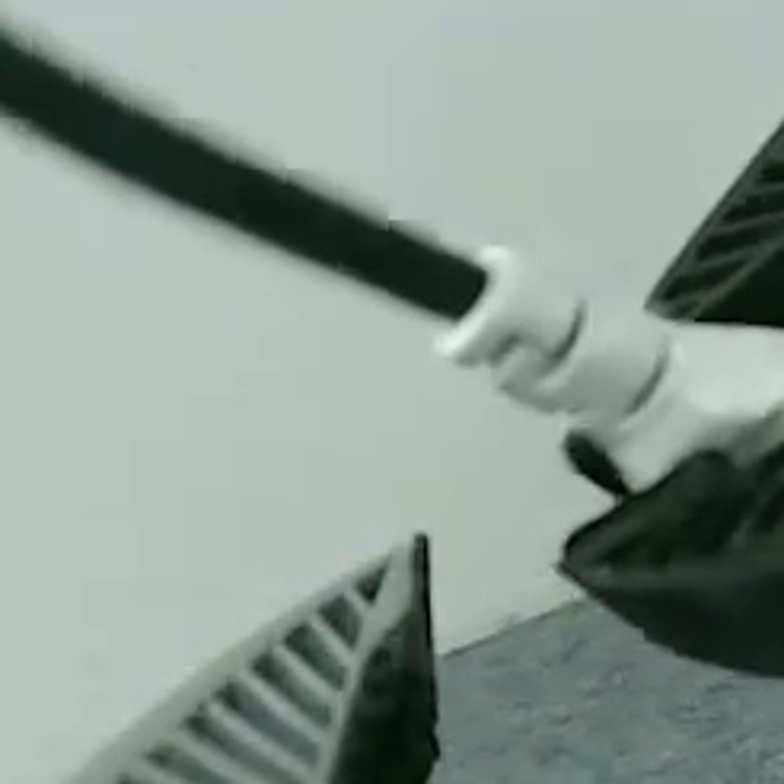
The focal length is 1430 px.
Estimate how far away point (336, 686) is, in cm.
10.5
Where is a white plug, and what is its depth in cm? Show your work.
Position in the image: (661, 393)
Edges: (622, 479), (666, 323)
Apparent size = √((666 - 622)² + (479 - 323)²) = 162 px
Real size ≈ 1.4 cm
Depth = focal length · real size / apparent size = 1430 · 1.4 / 162 = 12.4 cm
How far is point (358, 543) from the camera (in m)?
0.558
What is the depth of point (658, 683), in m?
0.533
